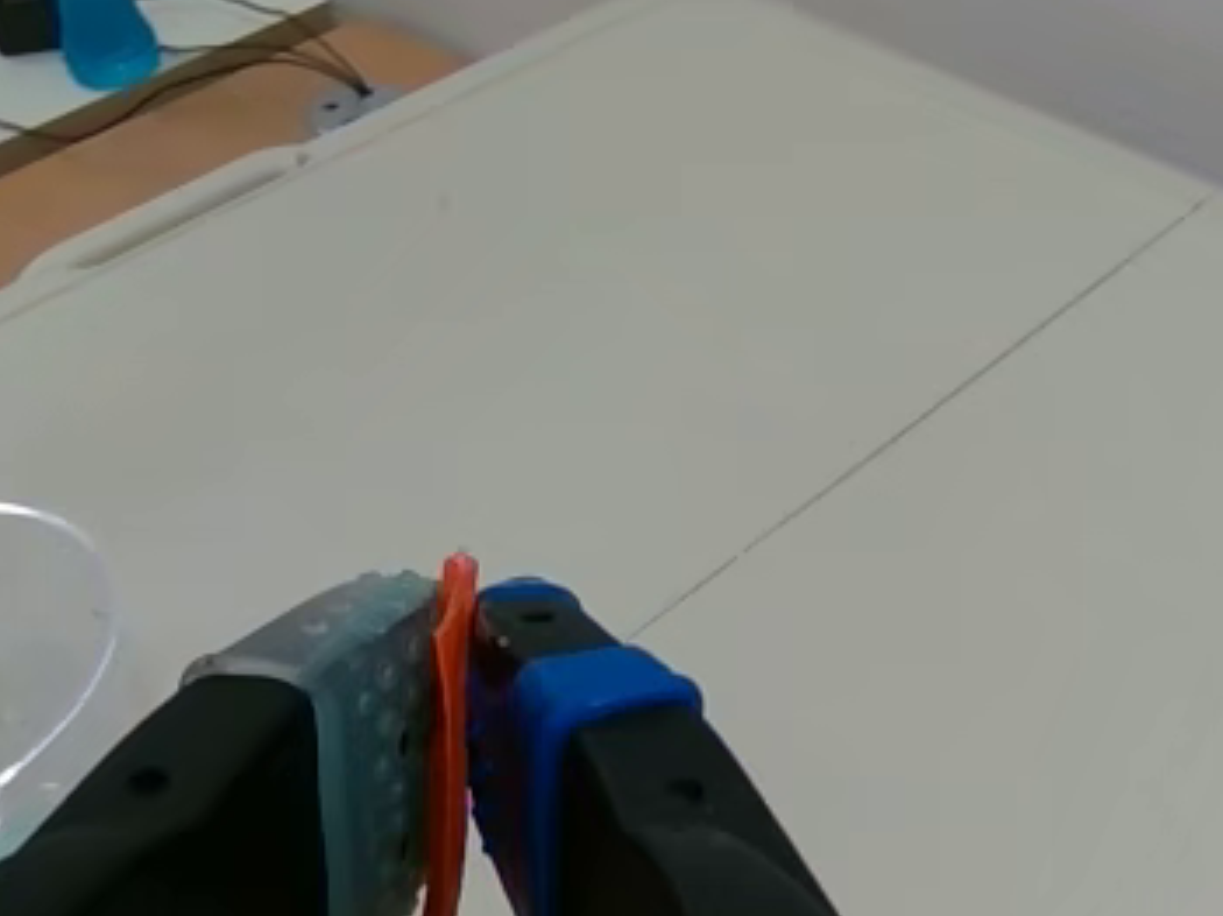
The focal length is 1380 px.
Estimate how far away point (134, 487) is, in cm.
42.2
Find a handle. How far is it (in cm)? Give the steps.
Pixel: (92, 249)
Endpoints: (38, 274), (303, 149)
Apparent size = √((303 - 38)² + (274 - 149)²) = 293 px
True size ≈ 11.7 cm
Depth = focal length × true size / apparent size = 1380 × 11.7 / 293 = 55.1 cm
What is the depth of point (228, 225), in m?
0.506
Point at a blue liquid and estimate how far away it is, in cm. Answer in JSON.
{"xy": [106, 40], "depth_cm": 98.0}
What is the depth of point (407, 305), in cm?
47.8
